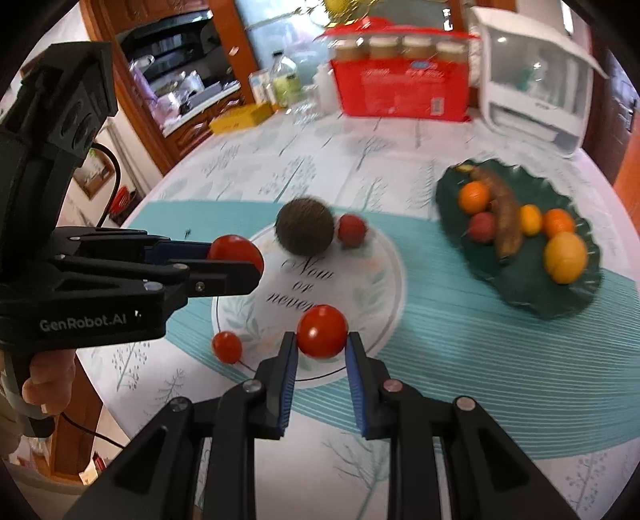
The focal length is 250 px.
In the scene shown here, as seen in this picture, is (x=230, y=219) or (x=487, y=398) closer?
(x=487, y=398)

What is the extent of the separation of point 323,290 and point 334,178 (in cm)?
18.5

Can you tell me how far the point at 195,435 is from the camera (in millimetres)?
60

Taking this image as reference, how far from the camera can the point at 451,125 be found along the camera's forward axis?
1.266ft

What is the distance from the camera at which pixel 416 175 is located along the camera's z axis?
0.305 m

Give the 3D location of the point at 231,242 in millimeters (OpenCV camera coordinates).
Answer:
(-53, -20, 139)

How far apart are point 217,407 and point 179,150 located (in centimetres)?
160.6

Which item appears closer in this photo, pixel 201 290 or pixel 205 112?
pixel 201 290

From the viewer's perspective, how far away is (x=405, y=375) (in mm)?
173

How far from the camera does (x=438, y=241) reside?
0.236 m

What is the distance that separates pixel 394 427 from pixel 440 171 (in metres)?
0.344

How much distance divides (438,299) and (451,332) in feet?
0.109

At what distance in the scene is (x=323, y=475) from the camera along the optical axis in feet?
0.459

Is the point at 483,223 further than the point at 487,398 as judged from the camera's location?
Yes

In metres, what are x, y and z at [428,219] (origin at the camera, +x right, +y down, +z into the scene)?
(0.122, -0.063, 0.255)

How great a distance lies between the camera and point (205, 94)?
124.0 cm

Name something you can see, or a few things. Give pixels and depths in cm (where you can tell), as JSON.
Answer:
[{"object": "banana", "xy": [505, 212], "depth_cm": 19.2}, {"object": "red lychee", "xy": [351, 228], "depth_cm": 23.5}, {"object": "smaller red tomato", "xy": [322, 330], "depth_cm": 11.4}, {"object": "dark green fruit plate", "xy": [532, 295]}, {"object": "dark avocado", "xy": [305, 225], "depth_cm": 21.7}, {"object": "yellow box", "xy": [240, 119], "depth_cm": 56.1}]

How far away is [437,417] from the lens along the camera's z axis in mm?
63
